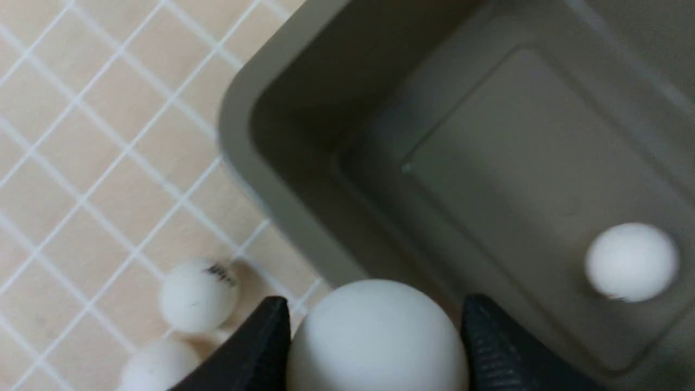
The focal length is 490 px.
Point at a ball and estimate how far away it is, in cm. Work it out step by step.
Location: (377, 341)
Edge pixels: (295, 335), (458, 335)
Span in the image = 458 - 295 = 163 px
Real span ≈ 3.3 cm
Depth = focal length × real span / span in the image = 490 × 3.3 / 163 = 9.9 cm
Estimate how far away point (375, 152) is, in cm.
29.1
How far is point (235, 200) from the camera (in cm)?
29.4
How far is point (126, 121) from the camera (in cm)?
30.3
